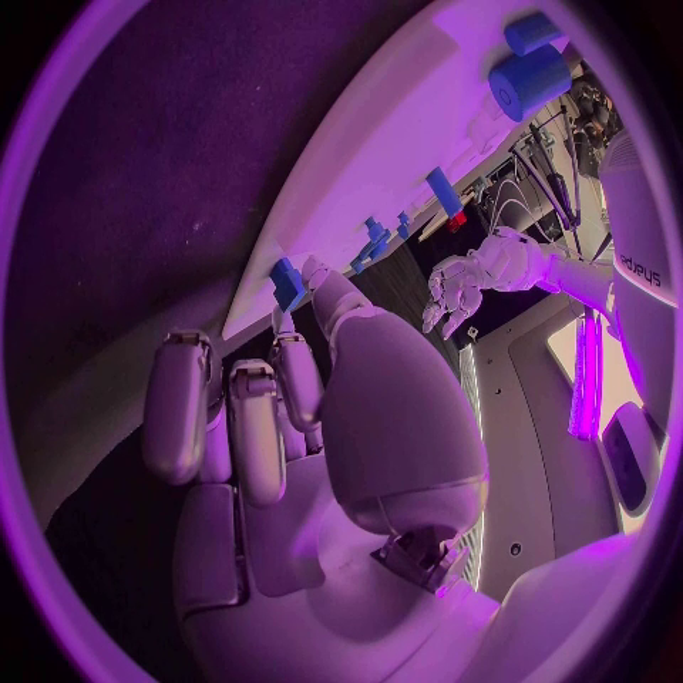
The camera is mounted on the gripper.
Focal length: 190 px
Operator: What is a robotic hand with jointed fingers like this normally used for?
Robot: grasping and manipulating objects
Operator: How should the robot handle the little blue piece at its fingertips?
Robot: Pinch it gently but firmly between the thumb and a finger so it doesn't slip.
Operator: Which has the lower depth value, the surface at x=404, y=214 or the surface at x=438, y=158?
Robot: the surface at x=438, y=158
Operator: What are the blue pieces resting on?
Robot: a pale tabletop
